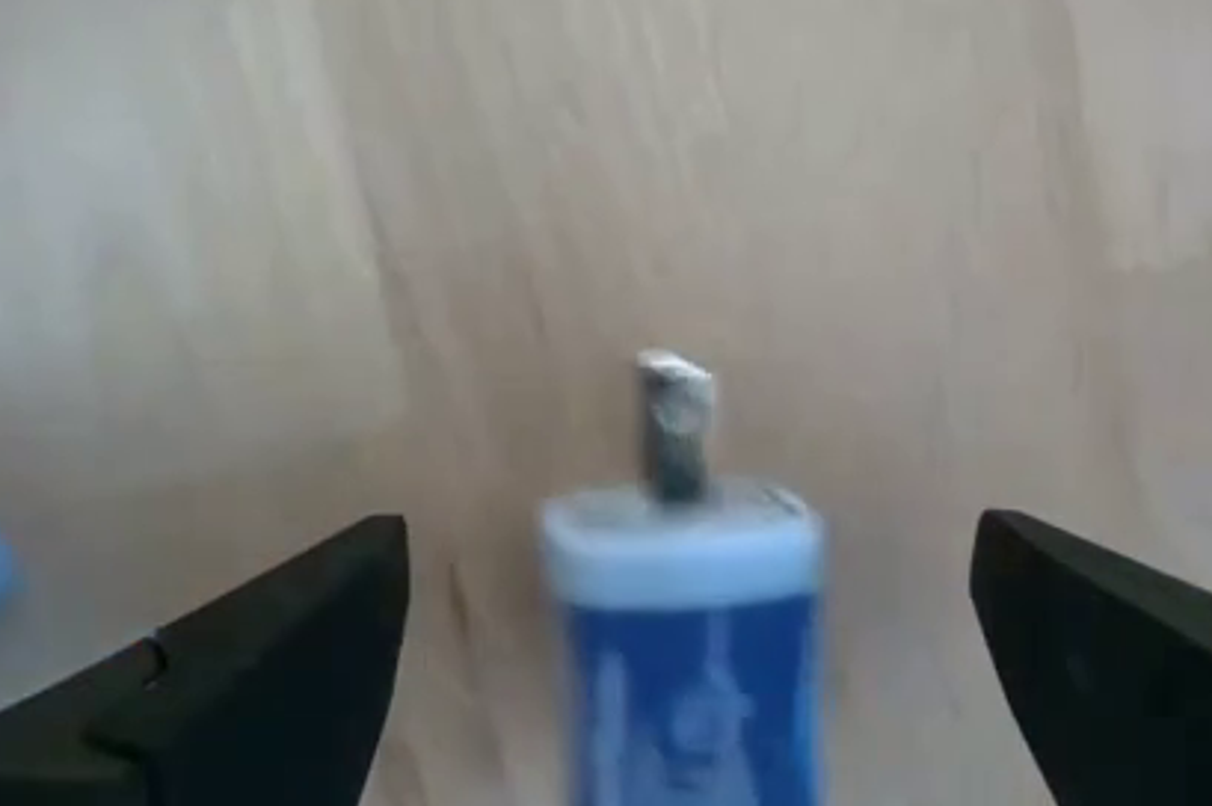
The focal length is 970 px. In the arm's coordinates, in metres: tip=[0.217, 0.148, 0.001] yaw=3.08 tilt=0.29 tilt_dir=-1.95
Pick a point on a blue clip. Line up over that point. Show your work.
Blue clip: pixel (680, 662)
Where the gripper would land: (704, 558)
Error right in the image ≈ -0.004 m
Error up in the image ≈ -0.009 m
Image right, in the arm's axes = (cos(yaw), sin(yaw)) = (cos(3.08), sin(3.08)) = (-0.998, 0.062)
Image up, in the arm's axes = (-sin(yaw), cos(yaw)) = (-0.062, -0.998)
Move = error right × image right + error up × image up = -0.004 × (-0.998, 0.062) + (-0.009) × (-0.062, -0.998) = (0.005, 0.009) m
Target = tip + move = (0.217, 0.148) + (0.005, 0.009) = (0.222, 0.157) m
Length of the move = √(0.005² + 0.009²) = 0.010 m
Lined up before moving (within 0.02 m)? 0.010 < 0.02, so yes
